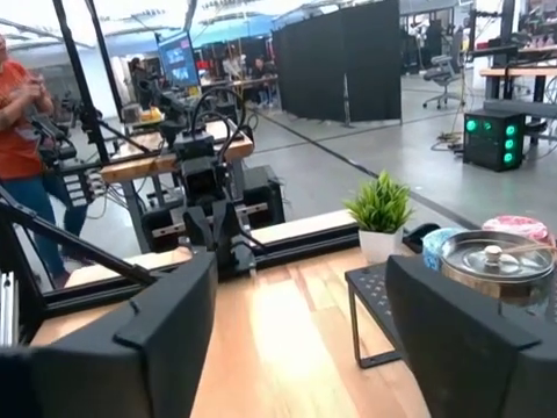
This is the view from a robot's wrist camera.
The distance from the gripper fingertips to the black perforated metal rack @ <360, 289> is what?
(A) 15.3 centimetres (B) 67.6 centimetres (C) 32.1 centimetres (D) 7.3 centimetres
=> (C) 32.1 centimetres
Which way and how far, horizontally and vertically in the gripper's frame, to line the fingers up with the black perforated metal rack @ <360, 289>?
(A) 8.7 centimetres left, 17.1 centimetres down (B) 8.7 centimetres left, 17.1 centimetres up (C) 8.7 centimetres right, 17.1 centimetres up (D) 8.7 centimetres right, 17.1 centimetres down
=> (D) 8.7 centimetres right, 17.1 centimetres down
